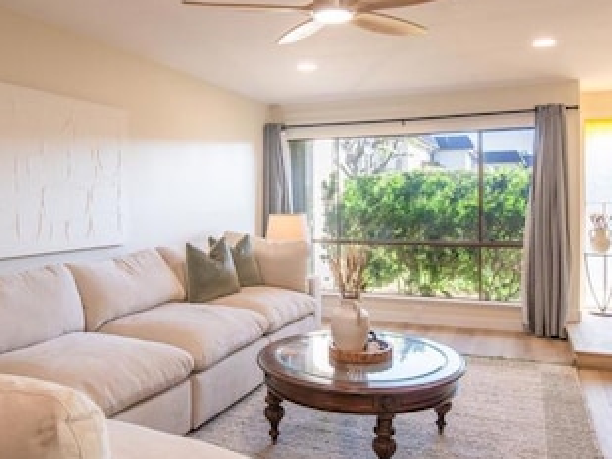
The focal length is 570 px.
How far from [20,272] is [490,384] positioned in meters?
3.06

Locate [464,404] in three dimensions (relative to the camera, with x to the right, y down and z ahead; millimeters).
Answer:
(964, 1075, 3459)

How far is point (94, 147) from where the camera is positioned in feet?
12.7

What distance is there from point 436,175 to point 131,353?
407 cm

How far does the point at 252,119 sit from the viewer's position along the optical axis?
20.0 ft

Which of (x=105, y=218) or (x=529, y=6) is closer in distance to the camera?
(x=529, y=6)

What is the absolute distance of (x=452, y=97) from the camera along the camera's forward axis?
5651 mm

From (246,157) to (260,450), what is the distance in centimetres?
368

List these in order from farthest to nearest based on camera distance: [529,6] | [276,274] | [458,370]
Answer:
[276,274] > [529,6] > [458,370]

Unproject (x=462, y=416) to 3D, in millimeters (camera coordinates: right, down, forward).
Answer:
(901, 1086, 3267)

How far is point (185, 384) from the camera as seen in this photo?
2.96 meters

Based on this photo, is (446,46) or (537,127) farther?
(537,127)

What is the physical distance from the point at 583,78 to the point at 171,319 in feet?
13.6

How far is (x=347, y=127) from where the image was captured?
6.07 metres

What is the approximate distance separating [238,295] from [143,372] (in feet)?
5.24

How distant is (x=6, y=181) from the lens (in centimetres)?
326

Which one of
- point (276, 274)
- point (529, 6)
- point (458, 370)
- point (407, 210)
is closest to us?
point (458, 370)

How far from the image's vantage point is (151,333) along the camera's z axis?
126 inches

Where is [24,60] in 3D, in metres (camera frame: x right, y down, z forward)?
(-1.67, -0.99, 3.41)

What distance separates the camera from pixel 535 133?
529 centimetres

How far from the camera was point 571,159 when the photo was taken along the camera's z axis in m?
5.27

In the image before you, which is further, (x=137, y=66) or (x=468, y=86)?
(x=468, y=86)

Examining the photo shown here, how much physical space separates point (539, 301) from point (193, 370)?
11.5 feet
